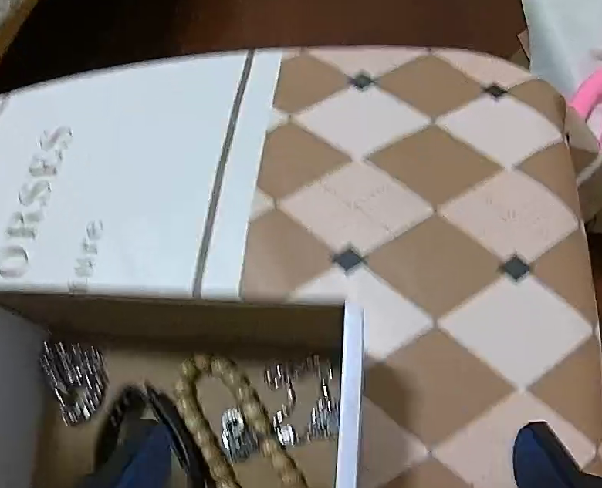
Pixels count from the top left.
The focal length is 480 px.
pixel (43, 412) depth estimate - 222 mm
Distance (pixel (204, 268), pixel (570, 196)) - 203 mm
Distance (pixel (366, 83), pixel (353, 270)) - 126 mm
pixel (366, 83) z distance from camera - 284 mm
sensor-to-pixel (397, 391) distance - 204 mm
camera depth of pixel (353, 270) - 232 mm
